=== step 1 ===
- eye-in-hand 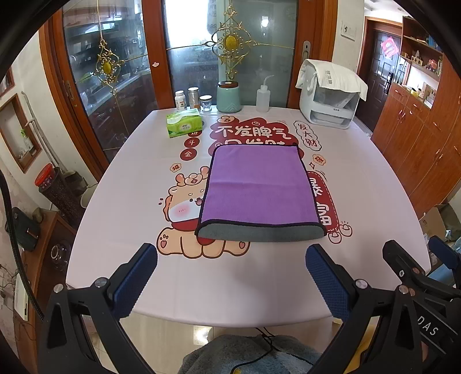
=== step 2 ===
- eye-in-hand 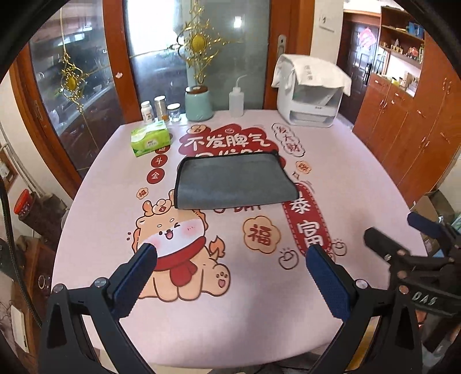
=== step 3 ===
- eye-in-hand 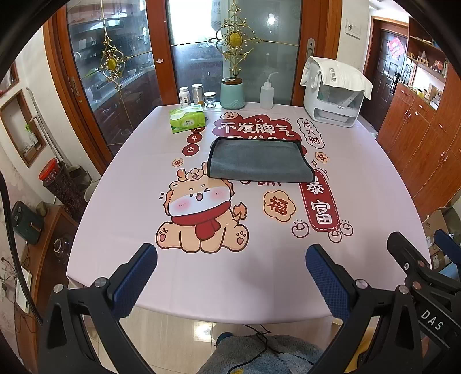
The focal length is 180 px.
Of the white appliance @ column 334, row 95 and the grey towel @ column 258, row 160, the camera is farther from the white appliance.
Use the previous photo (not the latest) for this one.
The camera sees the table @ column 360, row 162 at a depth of 0.544 m.
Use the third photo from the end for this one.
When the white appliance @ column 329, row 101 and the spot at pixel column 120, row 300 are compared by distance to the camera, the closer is the spot at pixel column 120, row 300.
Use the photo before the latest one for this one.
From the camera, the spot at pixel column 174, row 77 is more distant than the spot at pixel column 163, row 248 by 0.282 m.
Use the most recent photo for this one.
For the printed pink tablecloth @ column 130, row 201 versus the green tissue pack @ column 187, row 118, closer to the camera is the printed pink tablecloth.
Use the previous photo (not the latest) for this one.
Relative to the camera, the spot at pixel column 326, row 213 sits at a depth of 0.405 m.
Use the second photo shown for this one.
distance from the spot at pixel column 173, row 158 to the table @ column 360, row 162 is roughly 0.688 m
